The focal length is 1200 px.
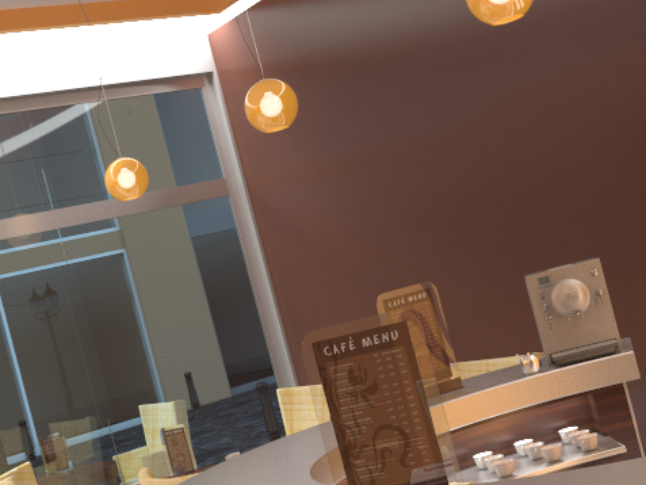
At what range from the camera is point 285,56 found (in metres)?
9.02

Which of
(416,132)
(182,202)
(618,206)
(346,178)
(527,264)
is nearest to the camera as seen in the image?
(618,206)

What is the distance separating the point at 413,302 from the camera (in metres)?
4.45

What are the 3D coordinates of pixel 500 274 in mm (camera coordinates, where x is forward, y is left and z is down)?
(7569, -1104, 202)

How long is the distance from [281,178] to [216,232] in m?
0.71

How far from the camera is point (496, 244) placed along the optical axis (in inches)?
297

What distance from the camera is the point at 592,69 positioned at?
6446 mm

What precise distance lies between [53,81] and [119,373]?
7.28 feet

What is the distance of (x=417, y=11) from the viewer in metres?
7.75

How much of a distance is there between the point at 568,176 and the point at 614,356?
2695mm

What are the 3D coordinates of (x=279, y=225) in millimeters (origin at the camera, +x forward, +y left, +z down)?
(9470, 343, -131)

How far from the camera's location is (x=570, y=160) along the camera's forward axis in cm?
679

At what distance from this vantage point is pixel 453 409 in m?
4.17

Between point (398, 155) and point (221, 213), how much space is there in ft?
6.56

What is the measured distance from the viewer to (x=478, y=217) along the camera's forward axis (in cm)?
764

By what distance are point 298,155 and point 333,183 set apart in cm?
44

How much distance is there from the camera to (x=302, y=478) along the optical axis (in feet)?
10.7

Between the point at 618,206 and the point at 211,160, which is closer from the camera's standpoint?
the point at 618,206

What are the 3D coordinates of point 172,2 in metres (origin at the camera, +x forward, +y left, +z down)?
(9.10, 1.14, -1.81)

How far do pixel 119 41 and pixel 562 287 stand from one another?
5.74m

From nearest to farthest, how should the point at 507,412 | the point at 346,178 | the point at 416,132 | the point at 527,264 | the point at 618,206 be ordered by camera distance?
1. the point at 507,412
2. the point at 618,206
3. the point at 527,264
4. the point at 416,132
5. the point at 346,178

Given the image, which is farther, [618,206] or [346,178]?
[346,178]

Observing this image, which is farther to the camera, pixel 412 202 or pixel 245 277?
pixel 245 277
